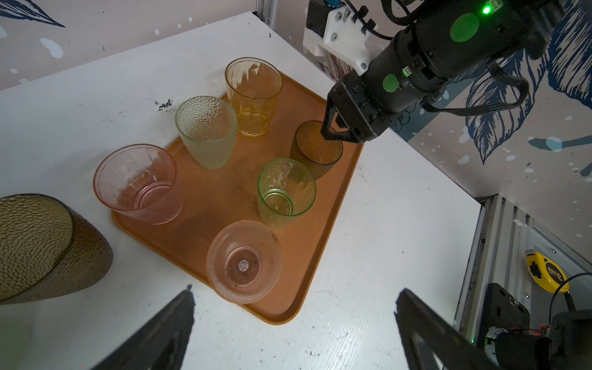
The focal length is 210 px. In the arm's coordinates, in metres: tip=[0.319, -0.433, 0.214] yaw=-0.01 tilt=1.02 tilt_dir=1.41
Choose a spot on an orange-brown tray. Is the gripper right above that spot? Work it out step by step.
Orange-brown tray: pixel (333, 205)
Spot straight below the gripper: (253, 307)
Offset right in the image: about 0.119 m
Offset up in the image: about 0.140 m
Image right, in the arm's axes = (cos(yaw), sin(yaw)) = (cos(-0.01), sin(-0.01)) = (1.000, -0.010)
Image up, in the arm's axes = (-sin(yaw), cos(yaw)) = (0.010, 1.000)
Move = offset right * image right + offset up * image up = 0.119 * (1.000, -0.010) + 0.140 * (0.010, 1.000) = (0.120, 0.139) m
Target = tip + move = (0.319, -0.433) + (0.120, 0.139) = (0.439, -0.294) m
Length of the move = sqrt(0.120^2 + 0.139^2) = 0.184 m
Lined up (within 0.02 m)? 0.184 >= 0.02, so no
